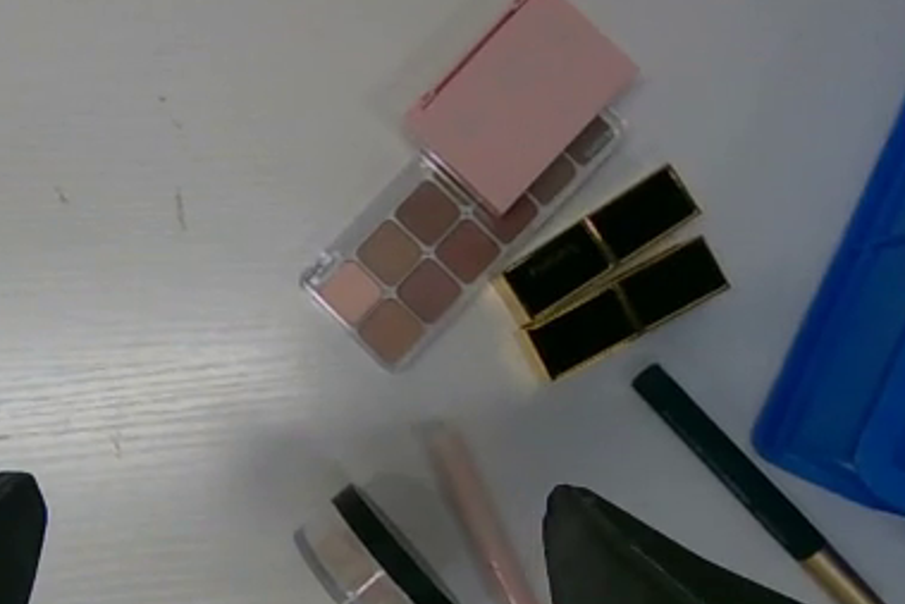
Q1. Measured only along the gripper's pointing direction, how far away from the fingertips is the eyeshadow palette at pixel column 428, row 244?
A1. 7.4 in

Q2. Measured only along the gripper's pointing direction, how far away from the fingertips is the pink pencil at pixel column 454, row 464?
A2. 4.9 in

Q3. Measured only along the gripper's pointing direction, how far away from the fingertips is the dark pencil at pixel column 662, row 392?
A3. 5.7 in

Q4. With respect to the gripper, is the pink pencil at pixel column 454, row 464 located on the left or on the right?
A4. right

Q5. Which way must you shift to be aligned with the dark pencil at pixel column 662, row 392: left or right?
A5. right

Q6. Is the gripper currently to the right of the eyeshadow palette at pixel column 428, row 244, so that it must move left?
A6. no

